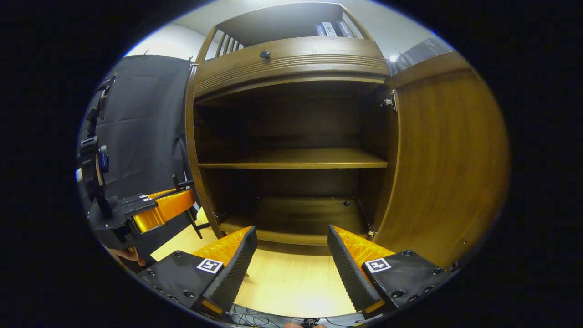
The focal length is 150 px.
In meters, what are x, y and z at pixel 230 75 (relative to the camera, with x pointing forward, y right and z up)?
(0.195, -0.111, 0.187)

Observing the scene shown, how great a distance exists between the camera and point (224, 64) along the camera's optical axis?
18.5cm

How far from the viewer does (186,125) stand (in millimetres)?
233

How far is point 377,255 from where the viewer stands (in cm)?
7.4

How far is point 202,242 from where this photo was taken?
45.6 cm

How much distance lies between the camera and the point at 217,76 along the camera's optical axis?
0.646ft

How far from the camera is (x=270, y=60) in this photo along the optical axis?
7.04 inches

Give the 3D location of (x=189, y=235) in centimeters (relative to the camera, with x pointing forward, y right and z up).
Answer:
(48.4, -48.5, -36.3)

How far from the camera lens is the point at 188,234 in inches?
19.52

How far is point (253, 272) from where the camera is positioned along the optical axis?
13.63 inches
